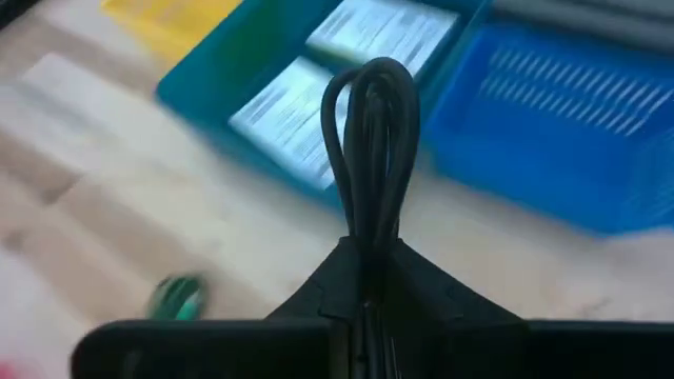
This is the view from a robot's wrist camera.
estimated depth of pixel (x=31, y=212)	0.303 m
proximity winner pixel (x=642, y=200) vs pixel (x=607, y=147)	pixel (x=642, y=200)
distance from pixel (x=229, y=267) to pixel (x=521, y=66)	0.274 m
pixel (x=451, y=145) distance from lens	0.217 m
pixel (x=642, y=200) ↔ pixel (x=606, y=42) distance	0.110 m
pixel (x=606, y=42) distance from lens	0.232 m
